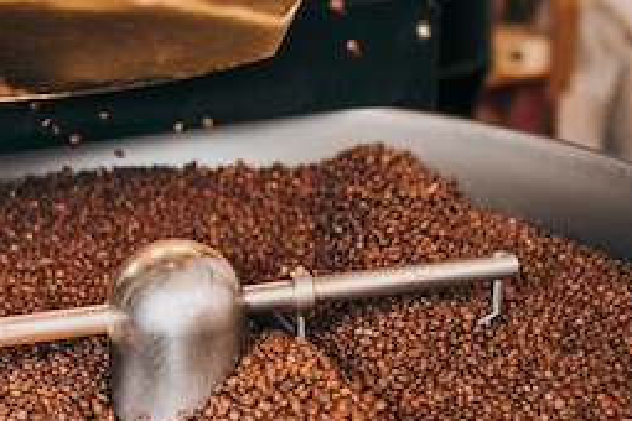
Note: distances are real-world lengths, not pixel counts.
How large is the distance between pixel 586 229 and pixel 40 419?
0.57 metres

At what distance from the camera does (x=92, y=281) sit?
4.02 ft

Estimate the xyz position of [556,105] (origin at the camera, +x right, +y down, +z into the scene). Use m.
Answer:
(0.48, -0.21, 2.89)

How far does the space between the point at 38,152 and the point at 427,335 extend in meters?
0.44

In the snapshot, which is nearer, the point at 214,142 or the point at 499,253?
the point at 499,253

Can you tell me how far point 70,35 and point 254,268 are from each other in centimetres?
26

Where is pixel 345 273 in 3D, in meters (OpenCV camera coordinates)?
(0.02, 0.05, 1.14)

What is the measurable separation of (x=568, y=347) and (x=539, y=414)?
0.10 meters

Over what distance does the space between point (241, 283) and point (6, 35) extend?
12.1 inches

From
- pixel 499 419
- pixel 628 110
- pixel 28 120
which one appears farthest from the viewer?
pixel 628 110

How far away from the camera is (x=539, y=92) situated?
116 inches

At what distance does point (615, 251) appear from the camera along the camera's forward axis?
1.33 m

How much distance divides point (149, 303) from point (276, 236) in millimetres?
323

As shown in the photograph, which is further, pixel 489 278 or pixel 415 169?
pixel 415 169

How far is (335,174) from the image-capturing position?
1.39 metres

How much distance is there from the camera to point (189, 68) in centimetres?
129

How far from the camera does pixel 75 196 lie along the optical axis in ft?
4.45

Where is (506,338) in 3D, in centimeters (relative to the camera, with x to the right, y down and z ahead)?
(16, 11, 119)

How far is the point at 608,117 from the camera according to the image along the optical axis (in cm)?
267

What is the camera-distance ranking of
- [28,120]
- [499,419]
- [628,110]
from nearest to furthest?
[499,419] → [28,120] → [628,110]

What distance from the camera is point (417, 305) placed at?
1214 millimetres

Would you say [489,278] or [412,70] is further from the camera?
[412,70]

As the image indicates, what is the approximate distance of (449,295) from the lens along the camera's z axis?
1229 mm
